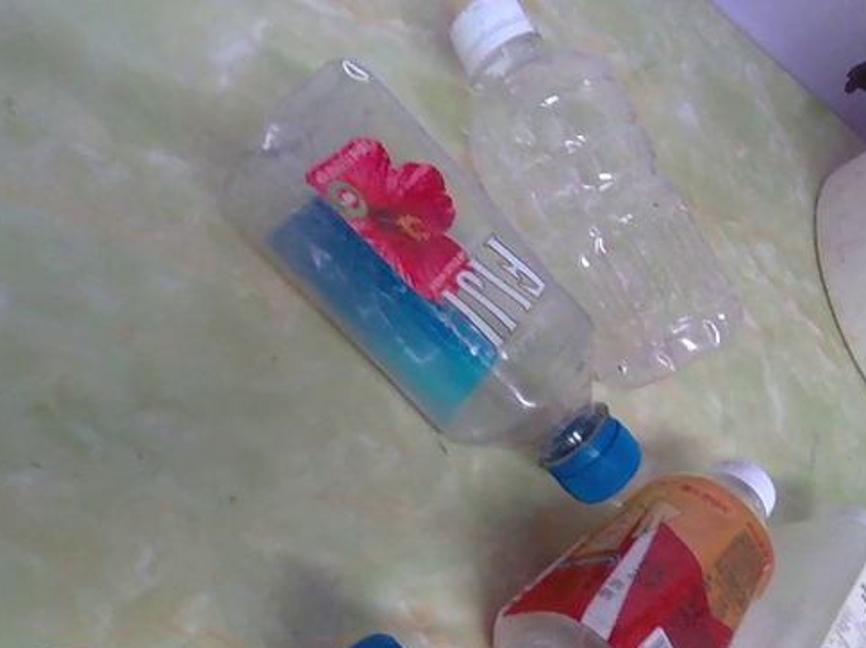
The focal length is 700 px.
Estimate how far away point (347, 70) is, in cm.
20.9
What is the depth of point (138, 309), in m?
0.204
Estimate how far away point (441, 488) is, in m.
0.247
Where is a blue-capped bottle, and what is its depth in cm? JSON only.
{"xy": [347, 195], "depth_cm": 19.9}
